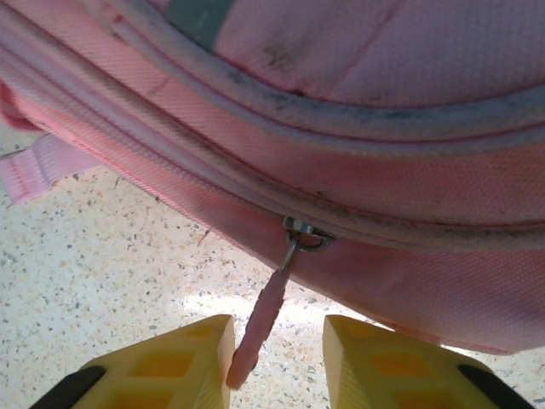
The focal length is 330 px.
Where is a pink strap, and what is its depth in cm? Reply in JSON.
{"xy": [29, 170], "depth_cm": 18.4}
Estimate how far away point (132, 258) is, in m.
0.181
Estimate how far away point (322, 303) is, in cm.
16.7
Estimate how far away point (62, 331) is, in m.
0.196
